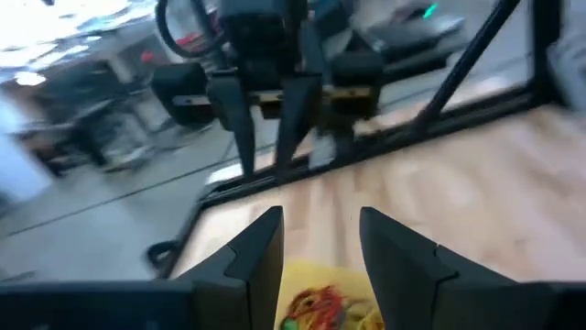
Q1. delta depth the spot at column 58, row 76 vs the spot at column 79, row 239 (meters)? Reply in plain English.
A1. Depth-wise, the spot at column 58, row 76 exceeds the spot at column 79, row 239 by 0.78 m.

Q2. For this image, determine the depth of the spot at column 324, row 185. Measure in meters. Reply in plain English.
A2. The camera is separated from the spot at column 324, row 185 by 0.58 m.

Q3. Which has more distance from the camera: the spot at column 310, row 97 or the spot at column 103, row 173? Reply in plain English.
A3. Of the spot at column 103, row 173 and the spot at column 310, row 97, the more distant from the viewpoint is the spot at column 103, row 173.

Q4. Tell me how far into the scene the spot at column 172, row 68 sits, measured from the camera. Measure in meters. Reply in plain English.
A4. The spot at column 172, row 68 sits 0.24 m from the camera.

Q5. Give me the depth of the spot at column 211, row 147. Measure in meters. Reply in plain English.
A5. The camera is separated from the spot at column 211, row 147 by 3.65 m.

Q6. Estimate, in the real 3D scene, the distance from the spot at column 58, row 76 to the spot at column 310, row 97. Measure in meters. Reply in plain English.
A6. From the spot at column 58, row 76 to the spot at column 310, row 97 it is 4.73 m.

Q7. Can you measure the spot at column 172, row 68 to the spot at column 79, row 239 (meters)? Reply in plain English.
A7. The straight-line distance between the spot at column 172, row 68 and the spot at column 79, row 239 is 3.47 m.

